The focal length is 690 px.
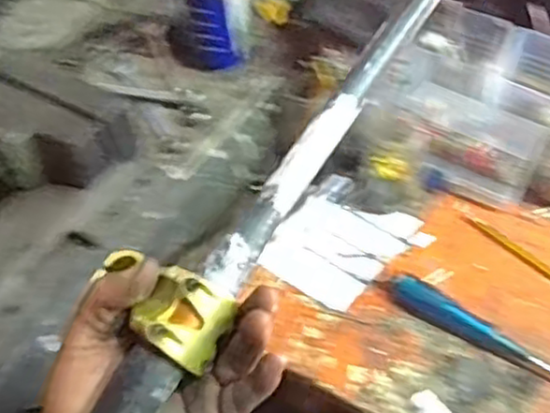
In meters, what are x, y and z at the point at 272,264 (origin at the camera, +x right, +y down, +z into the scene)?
(0.001, 0.057, 0.710)

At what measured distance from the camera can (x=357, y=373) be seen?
630 mm

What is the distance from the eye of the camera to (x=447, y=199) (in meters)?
0.741

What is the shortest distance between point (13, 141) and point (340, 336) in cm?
32.8

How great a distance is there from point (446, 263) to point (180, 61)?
1.237 feet

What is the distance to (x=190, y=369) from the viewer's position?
405mm

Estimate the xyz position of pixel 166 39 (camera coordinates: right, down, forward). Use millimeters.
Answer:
(-123, -195, 827)

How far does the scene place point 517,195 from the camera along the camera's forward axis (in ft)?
2.359

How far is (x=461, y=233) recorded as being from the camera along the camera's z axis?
2.331 feet

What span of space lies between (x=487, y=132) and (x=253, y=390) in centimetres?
45.5

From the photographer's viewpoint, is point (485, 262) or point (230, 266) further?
point (485, 262)

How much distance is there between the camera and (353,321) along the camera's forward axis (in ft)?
2.161

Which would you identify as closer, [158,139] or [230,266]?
[230,266]

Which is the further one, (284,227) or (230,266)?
(284,227)

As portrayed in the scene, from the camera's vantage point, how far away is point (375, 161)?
715mm

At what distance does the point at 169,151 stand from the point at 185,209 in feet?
0.206

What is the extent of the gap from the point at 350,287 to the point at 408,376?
0.106m

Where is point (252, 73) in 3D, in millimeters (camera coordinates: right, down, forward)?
(-23, -150, 787)

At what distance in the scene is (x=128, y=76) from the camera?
0.798 m

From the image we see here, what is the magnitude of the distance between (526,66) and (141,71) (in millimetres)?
444

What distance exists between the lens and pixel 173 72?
0.804 meters
